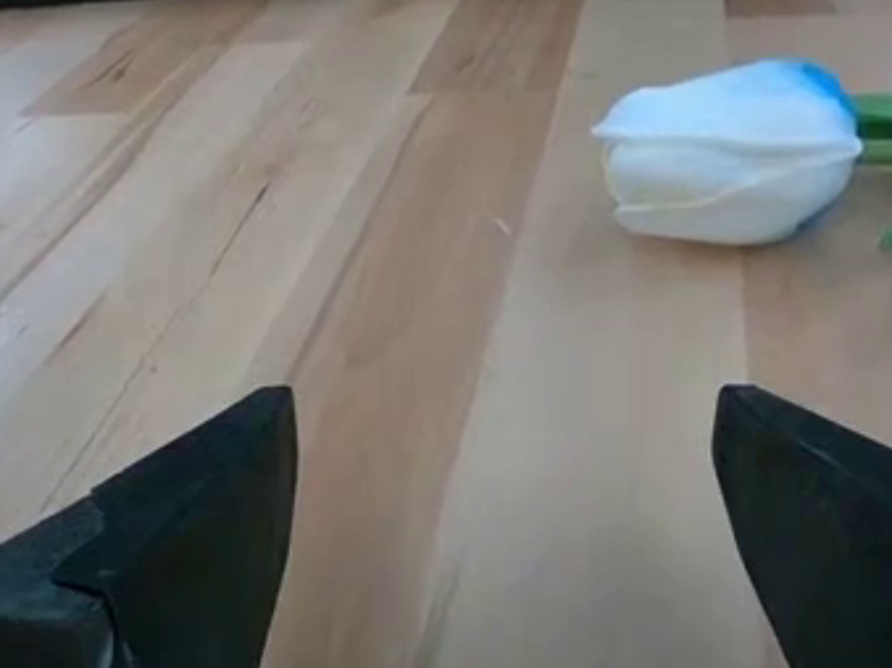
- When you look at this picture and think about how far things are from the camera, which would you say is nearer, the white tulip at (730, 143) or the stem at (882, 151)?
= white tulip
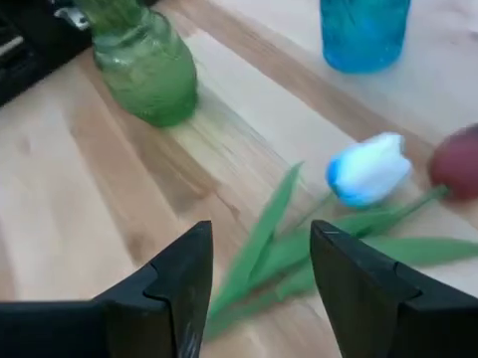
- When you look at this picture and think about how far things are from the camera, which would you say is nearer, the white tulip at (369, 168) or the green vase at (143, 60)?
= white tulip
